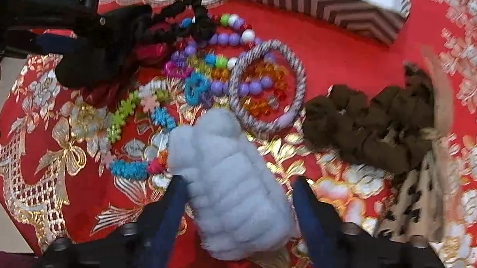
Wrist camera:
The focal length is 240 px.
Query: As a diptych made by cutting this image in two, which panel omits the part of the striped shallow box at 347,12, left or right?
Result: left
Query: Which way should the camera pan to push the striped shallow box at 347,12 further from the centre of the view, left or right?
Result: left
